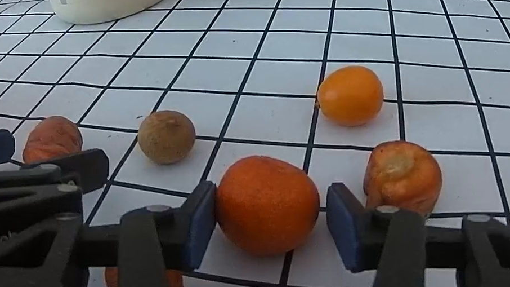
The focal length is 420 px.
the large orange seen at 268,203 width (real)	0.033 m
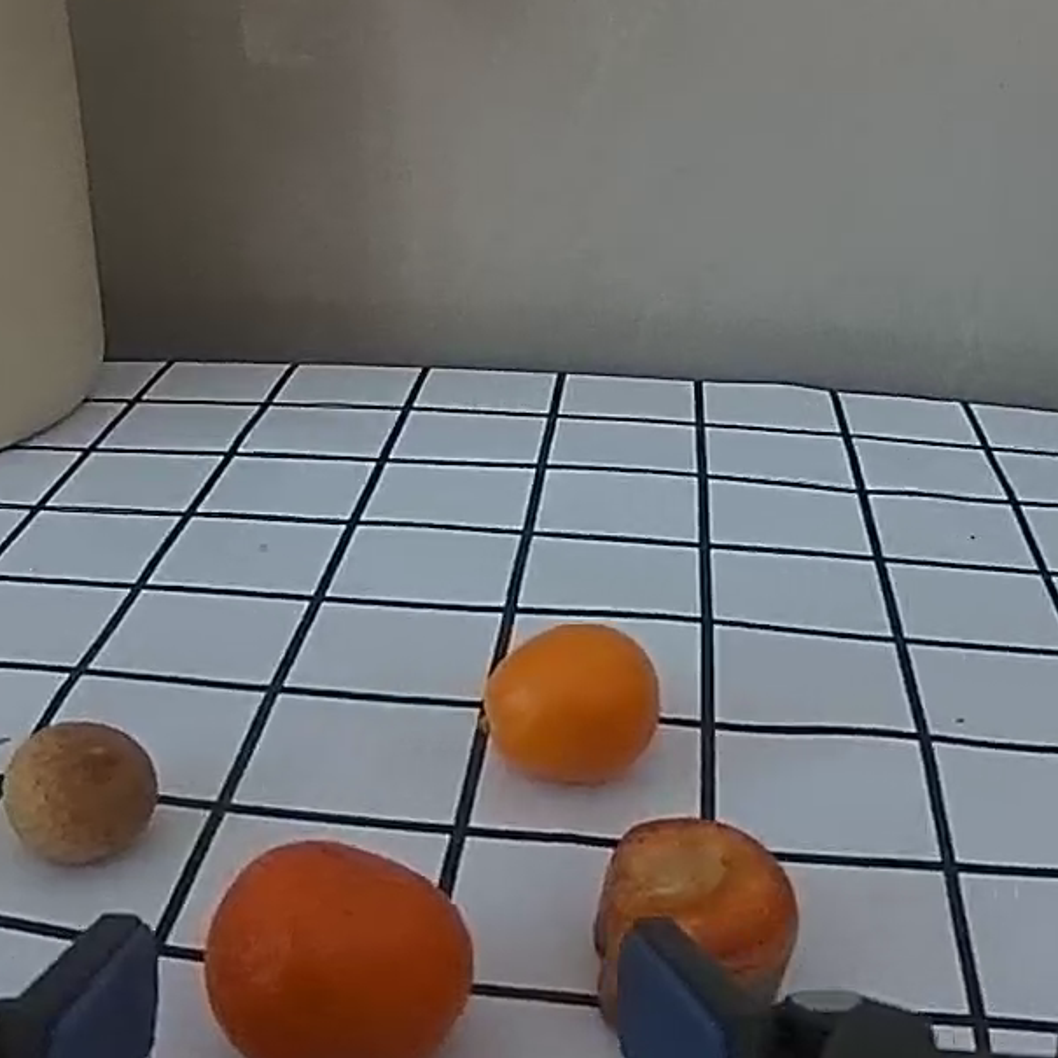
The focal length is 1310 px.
the small bright orange fruit seen at 572,707 width (real)	0.033 m
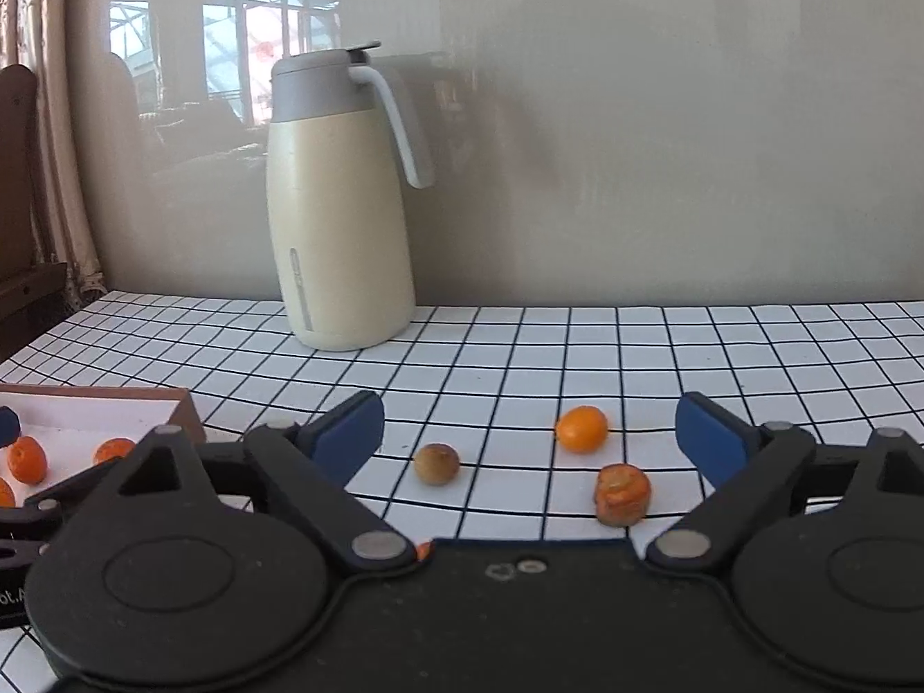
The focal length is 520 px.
the small orange fruit seen at 581,428 width (real)	0.034 m
